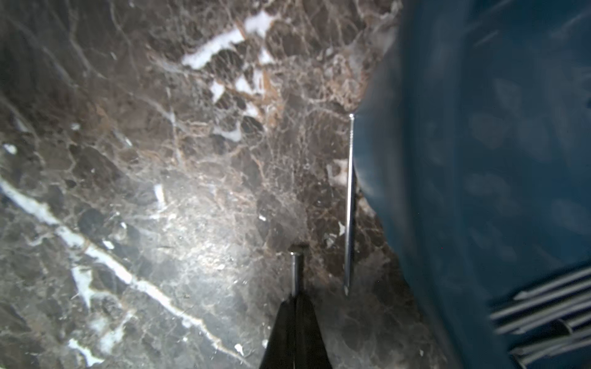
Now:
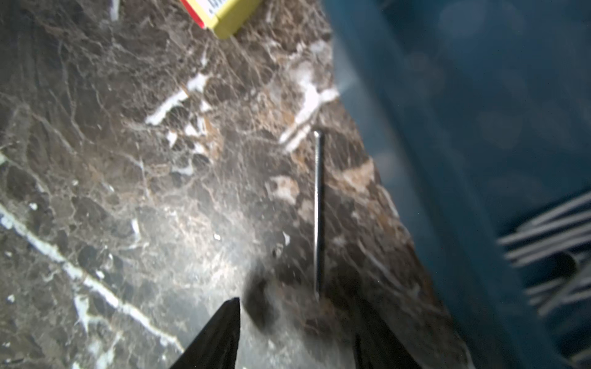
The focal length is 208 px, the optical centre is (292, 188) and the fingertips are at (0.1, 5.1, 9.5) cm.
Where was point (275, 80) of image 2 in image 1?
[358, 42]
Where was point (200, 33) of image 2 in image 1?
out of view
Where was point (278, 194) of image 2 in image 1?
[340, 180]
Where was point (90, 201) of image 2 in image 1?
[97, 154]
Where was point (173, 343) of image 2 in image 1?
[198, 326]
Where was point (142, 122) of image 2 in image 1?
[178, 61]
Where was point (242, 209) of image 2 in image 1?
[296, 191]
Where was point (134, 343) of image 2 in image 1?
[149, 323]
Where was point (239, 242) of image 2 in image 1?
[288, 226]
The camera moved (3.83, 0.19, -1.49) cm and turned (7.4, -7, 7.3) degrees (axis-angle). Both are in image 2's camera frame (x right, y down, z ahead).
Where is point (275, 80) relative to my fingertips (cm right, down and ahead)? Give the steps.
Same point in image 1: (358, 42)
Lens distortion: small
Without the rotation = (358, 42) rotated by (-7.4, 7, -7.3) degrees = (363, 66)
Parallax in x = 363 - 275 = 88 px
Pixels from centre = 363 - 292 = 71 px
Depth = (focal length × move right - pixels from centre × move ahead) / parallax = (208 × 3.83 - 71 × (-1.49)) / 88 = (796.64 - (-105.79)) / 88 = 902.43 / 88 = 10.3 cm
Right of the camera ≈ -0.9 cm
Down from the camera ≈ -5.0 cm
Offset = (right, down, depth) - fingertips = (-0.9, -5.0, 10.3) - (0.1, 5.1, 9.5) = (-1.0, -10.1, 0.8) cm
Is that point where the fingertips would close? no
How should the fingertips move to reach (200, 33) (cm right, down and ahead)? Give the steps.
Same point in image 1: out of view, so can't triangulate
Estimated depth ≈ 10.4 cm
Right of the camera ≈ -4.6 cm
Down from the camera ≈ -7.3 cm
Offset = (right, down, depth) - fingertips = (-4.6, -7.3, 10.4) - (0.1, 5.1, 9.5) = (-4.7, -12.4, 0.9) cm
Is that point where the fingertips would close? no
